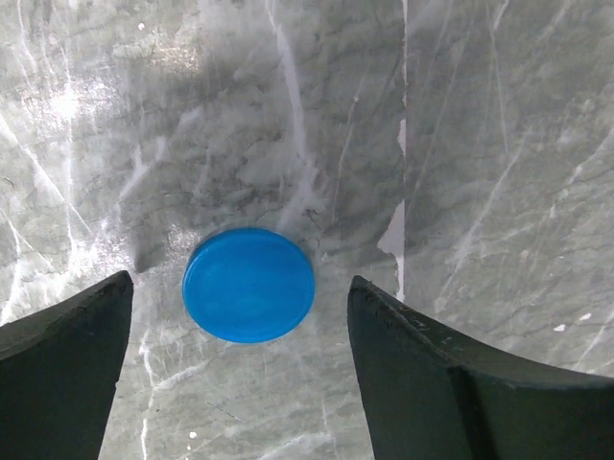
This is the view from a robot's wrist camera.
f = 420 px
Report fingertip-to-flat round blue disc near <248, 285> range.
0.008m.

